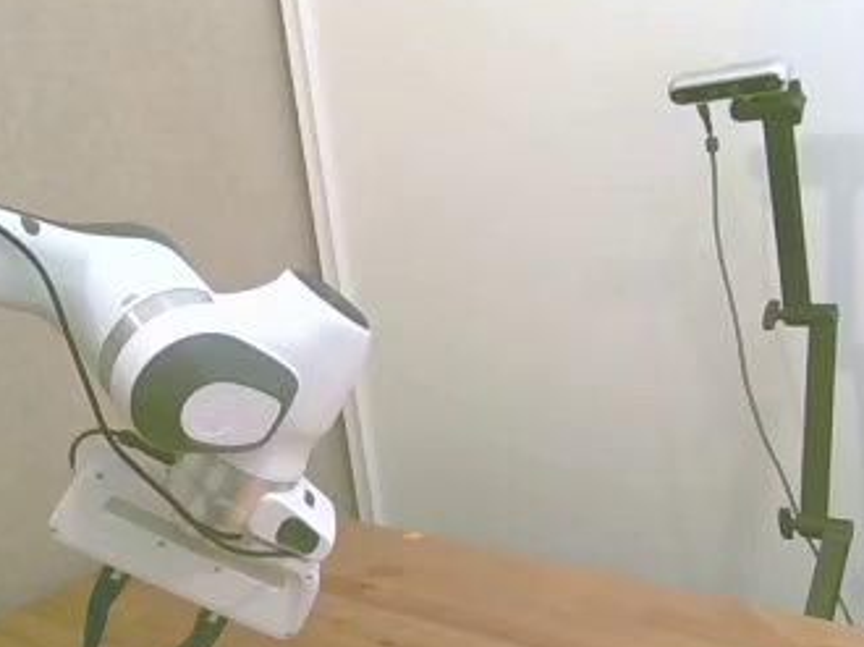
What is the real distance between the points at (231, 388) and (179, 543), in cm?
16.9
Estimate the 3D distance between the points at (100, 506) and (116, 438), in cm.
5.0
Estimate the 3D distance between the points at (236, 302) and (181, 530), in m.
0.189
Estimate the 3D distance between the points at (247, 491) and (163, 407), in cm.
11.4
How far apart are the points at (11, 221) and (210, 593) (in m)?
0.300
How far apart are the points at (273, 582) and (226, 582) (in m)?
0.034
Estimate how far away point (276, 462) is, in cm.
70.5
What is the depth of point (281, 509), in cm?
71.9
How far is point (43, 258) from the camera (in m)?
0.648
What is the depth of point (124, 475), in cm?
72.1
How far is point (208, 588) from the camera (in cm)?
75.4
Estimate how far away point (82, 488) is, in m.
0.721
